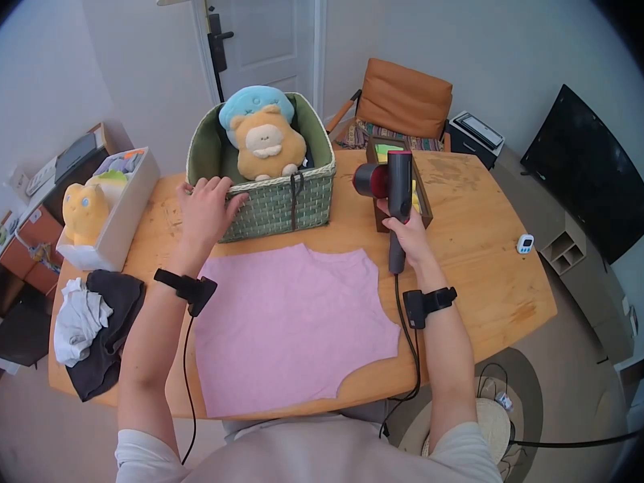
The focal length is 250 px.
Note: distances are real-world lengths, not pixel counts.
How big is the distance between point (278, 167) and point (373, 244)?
0.295 meters

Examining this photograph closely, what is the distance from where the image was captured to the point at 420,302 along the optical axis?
1.316 ft

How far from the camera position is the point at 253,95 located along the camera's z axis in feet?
1.835

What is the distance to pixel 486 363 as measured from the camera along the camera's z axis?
1114 millimetres

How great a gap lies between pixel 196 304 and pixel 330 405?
300 mm

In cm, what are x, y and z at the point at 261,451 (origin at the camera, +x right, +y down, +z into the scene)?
(-9.4, 35.1, 29.2)

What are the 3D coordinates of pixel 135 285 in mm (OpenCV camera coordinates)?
(-434, 100, 449)

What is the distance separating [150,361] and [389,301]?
453mm

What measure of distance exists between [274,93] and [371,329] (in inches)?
24.75

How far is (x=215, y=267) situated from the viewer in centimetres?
50.8

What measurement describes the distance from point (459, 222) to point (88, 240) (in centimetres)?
98.3

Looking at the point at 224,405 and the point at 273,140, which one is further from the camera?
the point at 273,140

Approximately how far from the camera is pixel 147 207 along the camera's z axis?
597 millimetres

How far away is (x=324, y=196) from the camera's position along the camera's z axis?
0.496m

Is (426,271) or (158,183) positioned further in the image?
(158,183)

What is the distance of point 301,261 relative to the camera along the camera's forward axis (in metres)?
0.520

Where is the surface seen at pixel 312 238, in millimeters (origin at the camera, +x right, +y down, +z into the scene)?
(-21, -8, 560)

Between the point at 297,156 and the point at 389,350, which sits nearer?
the point at 389,350

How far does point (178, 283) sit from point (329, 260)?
1.009 feet

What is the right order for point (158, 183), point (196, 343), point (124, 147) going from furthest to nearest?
point (124, 147) > point (158, 183) > point (196, 343)

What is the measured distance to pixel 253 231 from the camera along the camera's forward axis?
525 millimetres

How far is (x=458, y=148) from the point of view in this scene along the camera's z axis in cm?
142.2

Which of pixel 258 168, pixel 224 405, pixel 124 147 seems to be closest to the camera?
pixel 224 405
